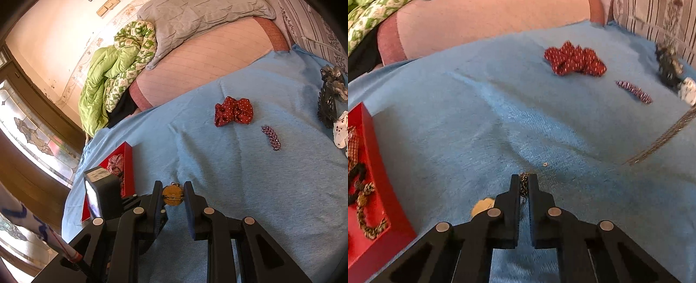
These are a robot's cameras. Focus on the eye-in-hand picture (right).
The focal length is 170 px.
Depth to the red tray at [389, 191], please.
11.6 cm

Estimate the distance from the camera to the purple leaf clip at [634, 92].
20.2 cm

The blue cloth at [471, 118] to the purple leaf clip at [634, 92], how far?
23.2 cm

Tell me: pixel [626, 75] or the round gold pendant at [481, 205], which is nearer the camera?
the round gold pendant at [481, 205]

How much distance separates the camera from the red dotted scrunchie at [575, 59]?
20.8 cm

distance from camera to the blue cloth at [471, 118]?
18.3 cm

